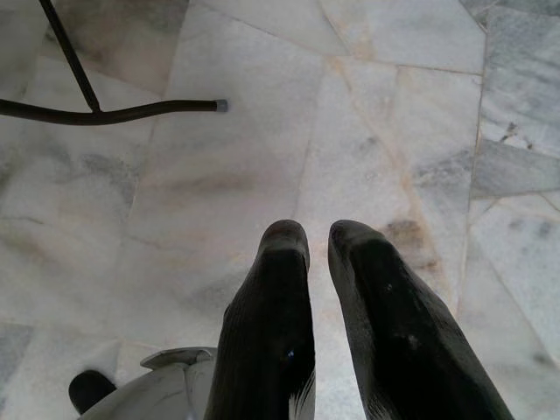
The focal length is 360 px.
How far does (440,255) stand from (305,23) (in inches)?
22.45

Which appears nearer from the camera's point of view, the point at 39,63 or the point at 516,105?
the point at 516,105

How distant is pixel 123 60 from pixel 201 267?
52.9 centimetres

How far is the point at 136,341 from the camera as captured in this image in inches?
26.42

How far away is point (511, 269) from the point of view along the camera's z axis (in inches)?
25.98

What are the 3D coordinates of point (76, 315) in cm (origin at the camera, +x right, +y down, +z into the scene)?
(-40.6, 21.0, 69.0)

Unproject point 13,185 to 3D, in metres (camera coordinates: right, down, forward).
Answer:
(-0.589, -0.052, 0.764)

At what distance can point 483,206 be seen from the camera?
2.234ft

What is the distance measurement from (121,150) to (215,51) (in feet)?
0.998

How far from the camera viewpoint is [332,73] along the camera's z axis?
751mm

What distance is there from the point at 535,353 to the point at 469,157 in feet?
1.229

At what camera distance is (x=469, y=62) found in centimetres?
73.8

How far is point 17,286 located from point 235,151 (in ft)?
1.714

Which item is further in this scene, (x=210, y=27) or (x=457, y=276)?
(x=210, y=27)

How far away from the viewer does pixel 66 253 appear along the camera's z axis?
719mm

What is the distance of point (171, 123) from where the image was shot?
29.96 inches

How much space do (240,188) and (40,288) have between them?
1.478ft

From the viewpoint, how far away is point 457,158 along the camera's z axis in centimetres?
70.0

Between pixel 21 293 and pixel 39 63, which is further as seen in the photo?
pixel 39 63

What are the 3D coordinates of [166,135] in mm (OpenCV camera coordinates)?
(-250, -158, 755)

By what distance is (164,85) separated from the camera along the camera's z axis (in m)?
0.790
